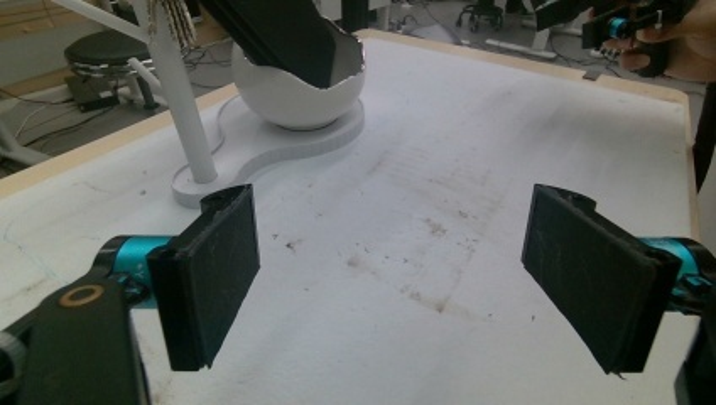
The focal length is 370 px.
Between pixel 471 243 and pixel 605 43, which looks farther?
pixel 605 43

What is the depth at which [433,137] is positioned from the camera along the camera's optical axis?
16.07 inches

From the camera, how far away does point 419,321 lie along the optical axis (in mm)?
233

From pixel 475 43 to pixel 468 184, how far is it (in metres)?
2.490

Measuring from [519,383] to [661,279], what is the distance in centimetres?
16.7

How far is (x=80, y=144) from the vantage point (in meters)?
1.591

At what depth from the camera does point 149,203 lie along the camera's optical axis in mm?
319

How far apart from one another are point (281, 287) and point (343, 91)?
0.645 feet

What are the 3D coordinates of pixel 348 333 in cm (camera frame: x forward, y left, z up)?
(22.6, 0.6, -8.1)

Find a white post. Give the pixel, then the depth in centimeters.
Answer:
(181, 102), 27.7 centimeters

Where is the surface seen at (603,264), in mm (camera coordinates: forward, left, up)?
(76, -51, -13)

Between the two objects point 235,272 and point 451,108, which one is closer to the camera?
point 235,272

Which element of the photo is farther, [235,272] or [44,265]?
[44,265]

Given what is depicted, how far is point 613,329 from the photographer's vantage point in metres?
0.073

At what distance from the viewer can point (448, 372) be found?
208 mm

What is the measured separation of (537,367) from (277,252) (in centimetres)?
18.7

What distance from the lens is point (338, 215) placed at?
309mm

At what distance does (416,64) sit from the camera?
58.2cm
